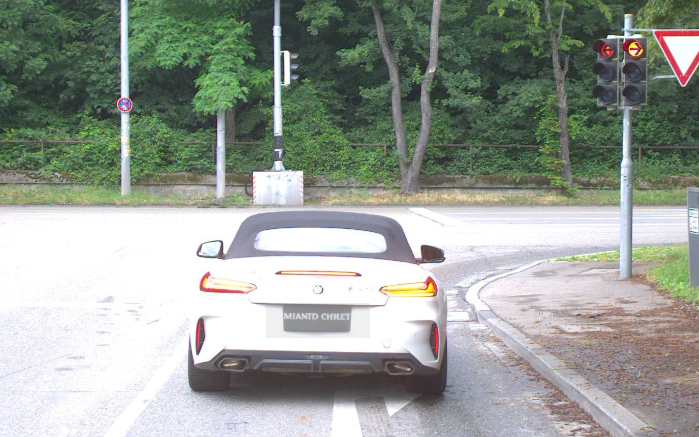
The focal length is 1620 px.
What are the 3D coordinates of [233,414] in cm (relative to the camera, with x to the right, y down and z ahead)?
(-77, 128, 1065)

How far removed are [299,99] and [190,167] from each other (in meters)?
3.75

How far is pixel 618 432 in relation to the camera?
9.97 m

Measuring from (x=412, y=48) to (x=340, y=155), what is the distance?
12.3ft

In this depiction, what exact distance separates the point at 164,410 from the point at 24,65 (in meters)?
37.7

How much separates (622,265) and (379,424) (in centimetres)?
1409

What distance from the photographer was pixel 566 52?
46.3m

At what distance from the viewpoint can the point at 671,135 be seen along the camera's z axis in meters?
47.6

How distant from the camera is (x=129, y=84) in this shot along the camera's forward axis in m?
48.6

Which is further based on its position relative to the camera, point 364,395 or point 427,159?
point 427,159

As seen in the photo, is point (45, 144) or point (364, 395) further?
point (45, 144)

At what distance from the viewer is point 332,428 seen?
10.1 metres

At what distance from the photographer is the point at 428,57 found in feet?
162

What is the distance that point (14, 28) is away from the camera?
1836 inches

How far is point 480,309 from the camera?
19.0 m

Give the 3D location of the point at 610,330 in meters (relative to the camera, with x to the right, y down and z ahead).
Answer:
(2.53, 1.08, 15.70)

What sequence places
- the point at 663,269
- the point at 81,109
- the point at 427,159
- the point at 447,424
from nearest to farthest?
the point at 447,424
the point at 663,269
the point at 427,159
the point at 81,109

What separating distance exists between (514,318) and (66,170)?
104ft

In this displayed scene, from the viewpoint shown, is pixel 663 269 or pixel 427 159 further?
pixel 427 159

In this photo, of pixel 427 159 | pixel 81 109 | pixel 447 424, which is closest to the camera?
pixel 447 424

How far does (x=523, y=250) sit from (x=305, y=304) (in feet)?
57.1

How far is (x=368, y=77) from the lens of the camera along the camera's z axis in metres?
51.0

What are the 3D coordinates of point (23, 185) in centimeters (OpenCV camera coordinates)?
(-937, -94, 4660)
